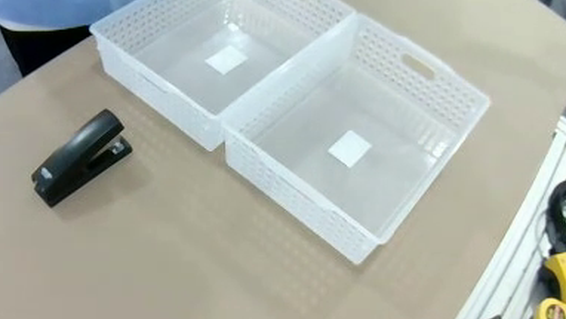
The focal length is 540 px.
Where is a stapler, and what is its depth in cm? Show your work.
Location: (82, 156)
Edges: (34, 190), (123, 126)
Apparent size = sqrt((123 - 34)^2 + (190 - 126)^2) = 110 px
Physical size: about 11.9 cm
Depth = focal length * physical size / apparent size = 540 * 11.9 / 110 = 58.4 cm
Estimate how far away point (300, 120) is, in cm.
66.3
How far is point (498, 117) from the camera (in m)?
0.70
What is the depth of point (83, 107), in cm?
65.5
